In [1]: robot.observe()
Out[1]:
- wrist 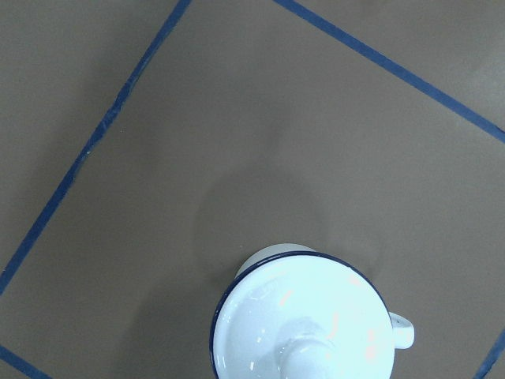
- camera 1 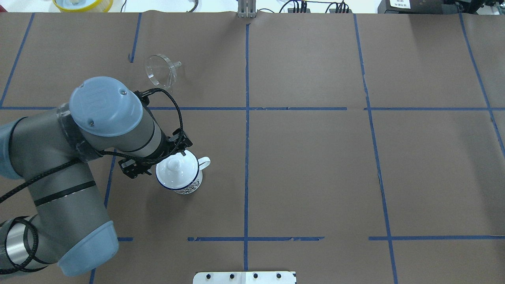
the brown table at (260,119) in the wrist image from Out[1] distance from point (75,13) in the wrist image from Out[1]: 191 millimetres
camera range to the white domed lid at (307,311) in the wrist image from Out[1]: 212 millimetres
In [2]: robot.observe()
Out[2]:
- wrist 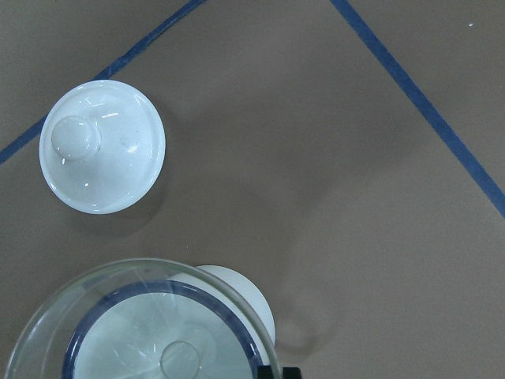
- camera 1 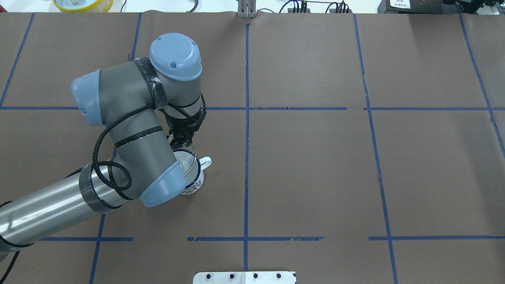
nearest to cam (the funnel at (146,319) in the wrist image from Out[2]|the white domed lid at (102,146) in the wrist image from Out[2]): the funnel
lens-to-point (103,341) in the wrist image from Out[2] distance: 192 millimetres
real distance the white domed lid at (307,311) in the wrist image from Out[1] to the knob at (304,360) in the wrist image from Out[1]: 27 millimetres
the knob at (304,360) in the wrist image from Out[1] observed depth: 195 millimetres
